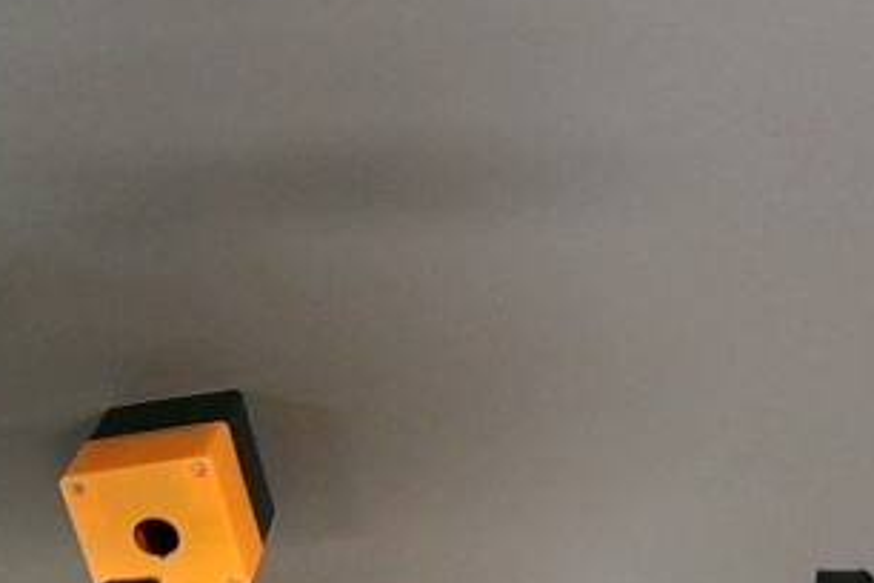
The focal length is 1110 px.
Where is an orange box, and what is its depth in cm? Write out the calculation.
Position in the image: (167, 495)
Endpoints: (71, 523), (264, 484)
Apparent size = √((264 - 71)² + (523 - 484)²) = 197 px
Physical size ≈ 9.1 cm
Distance from the camera = focal length × physical size / apparent size = 1110 × 9.1 / 197 = 51.3 cm
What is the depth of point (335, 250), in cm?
54.3
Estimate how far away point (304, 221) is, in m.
0.537
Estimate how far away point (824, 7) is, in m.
0.513
